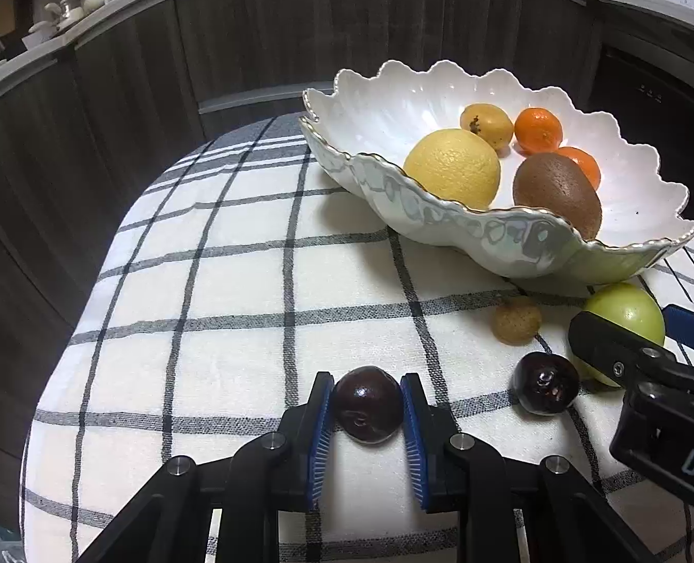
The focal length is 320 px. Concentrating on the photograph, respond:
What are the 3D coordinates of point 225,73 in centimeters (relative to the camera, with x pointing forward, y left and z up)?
(59.6, 29.4, 49.6)

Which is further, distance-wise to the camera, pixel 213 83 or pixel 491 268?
pixel 213 83

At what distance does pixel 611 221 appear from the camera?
6.96 inches

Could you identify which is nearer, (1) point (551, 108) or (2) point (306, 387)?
(2) point (306, 387)

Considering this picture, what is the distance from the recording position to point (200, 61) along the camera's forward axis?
0.560 m

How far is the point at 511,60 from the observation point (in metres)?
0.537

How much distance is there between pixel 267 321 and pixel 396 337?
0.062 metres

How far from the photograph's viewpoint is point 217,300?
0.531ft

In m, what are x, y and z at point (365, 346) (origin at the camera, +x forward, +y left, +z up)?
(0.141, -0.008, -0.029)

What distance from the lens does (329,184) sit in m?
0.231

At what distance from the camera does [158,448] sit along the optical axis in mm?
109

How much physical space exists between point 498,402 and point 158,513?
0.129m

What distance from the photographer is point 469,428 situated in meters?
0.112

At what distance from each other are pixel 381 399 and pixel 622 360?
84 mm

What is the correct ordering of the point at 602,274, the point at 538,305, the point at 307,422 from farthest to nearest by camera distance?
the point at 538,305, the point at 602,274, the point at 307,422

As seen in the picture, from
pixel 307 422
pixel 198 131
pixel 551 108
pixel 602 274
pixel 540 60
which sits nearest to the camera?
pixel 307 422

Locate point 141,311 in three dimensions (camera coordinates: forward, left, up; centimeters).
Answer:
(16.0, 12.3, -1.6)

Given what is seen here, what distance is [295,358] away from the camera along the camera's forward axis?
0.138 meters

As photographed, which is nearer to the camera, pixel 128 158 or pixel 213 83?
pixel 213 83

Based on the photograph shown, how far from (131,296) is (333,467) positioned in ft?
0.520

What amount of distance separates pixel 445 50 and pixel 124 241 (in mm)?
711

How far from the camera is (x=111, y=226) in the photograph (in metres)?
0.807

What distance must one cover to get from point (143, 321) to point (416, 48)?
2.374ft
